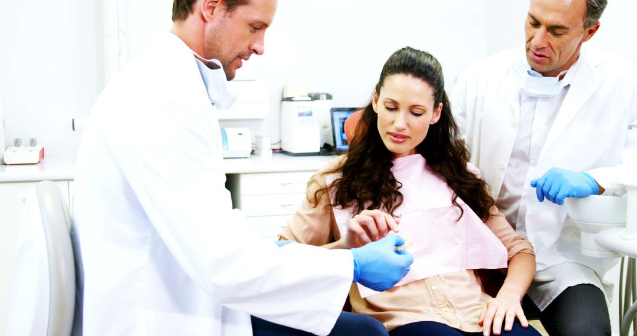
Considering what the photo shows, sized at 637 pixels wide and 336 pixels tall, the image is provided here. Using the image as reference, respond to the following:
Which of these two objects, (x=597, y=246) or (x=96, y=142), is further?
(x=597, y=246)

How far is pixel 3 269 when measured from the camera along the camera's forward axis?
8.35 ft

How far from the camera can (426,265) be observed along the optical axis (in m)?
1.48

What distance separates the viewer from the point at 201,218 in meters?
1.00

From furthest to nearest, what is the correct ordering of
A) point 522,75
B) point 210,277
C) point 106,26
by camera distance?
point 106,26, point 522,75, point 210,277

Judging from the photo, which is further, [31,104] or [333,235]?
[31,104]

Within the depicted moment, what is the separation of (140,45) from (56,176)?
3.19ft

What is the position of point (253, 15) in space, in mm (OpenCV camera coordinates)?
(-134, -317, 1204)

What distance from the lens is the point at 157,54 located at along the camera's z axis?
114 centimetres

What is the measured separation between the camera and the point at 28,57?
3.04 meters

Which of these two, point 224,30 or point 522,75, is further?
point 522,75

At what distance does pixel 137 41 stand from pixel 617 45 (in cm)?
243

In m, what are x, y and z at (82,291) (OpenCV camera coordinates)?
(-0.46, 0.24, 1.13)

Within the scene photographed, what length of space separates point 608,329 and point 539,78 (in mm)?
730

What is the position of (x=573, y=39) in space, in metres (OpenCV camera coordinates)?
(0.73, -0.36, 1.65)

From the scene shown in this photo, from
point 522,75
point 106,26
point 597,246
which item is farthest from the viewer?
point 106,26

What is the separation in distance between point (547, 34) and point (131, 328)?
133 centimetres

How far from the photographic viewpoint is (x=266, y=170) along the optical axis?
9.12 ft

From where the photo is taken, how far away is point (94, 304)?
104 cm

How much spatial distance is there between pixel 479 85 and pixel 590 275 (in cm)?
67

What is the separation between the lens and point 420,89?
1.57 metres

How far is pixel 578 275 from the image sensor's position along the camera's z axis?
1.59 meters

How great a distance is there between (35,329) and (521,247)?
1.21 metres
